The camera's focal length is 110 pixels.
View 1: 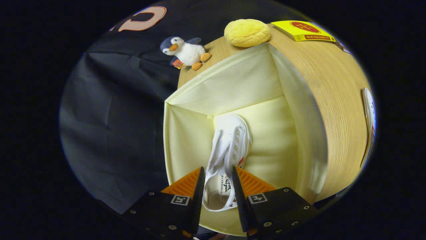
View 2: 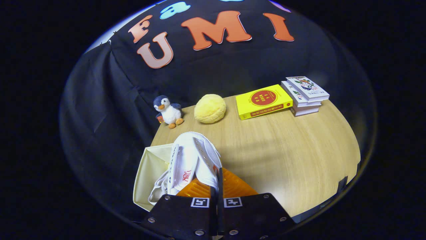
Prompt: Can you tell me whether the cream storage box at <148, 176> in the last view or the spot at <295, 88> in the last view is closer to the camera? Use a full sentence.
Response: Between the cream storage box at <148, 176> in the last view and the spot at <295, 88> in the last view, the one that comes first in depth is the cream storage box at <148, 176> in the last view.

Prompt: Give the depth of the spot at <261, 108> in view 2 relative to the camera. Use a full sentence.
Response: Measured from the camera, the spot at <261, 108> in view 2 is 44.9 centimeters away.

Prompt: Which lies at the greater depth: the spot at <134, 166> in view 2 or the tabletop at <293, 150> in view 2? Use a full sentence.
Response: Seen from the camera, of the spot at <134, 166> in view 2 and the tabletop at <293, 150> in view 2 the further one is the spot at <134, 166> in view 2.

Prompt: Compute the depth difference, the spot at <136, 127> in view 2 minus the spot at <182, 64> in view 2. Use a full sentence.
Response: The offset in depth of the spot at <136, 127> in view 2 relative to the spot at <182, 64> in view 2 is 23.6 centimeters.

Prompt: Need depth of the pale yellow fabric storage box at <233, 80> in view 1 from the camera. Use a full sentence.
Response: The pale yellow fabric storage box at <233, 80> in view 1 lies at roughly 16.3 centimeters from the camera.

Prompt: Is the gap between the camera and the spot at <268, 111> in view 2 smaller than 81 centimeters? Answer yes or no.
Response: Yes.

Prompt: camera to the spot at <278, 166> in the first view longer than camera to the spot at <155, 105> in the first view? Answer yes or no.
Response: No.

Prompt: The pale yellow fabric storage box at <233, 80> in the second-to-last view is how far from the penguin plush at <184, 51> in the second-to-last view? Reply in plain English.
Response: Straight-line distance, the penguin plush at <184, 51> in the second-to-last view to the pale yellow fabric storage box at <233, 80> in the second-to-last view: 32.4 centimeters.

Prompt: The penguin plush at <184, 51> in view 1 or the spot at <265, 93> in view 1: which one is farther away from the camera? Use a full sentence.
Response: Between the penguin plush at <184, 51> in view 1 and the spot at <265, 93> in view 1, the greater distance from the camera belongs to the penguin plush at <184, 51> in view 1.

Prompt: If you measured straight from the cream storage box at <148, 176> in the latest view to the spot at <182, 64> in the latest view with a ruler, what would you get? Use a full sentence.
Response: The spot at <182, 64> in the latest view lies at a distance from the cream storage box at <148, 176> in the latest view of about 71.0 centimeters.

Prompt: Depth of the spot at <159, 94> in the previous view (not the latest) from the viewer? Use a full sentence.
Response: Along the camera's viewing axis, the spot at <159, 94> in the previous view (not the latest) is 72.3 centimeters out.

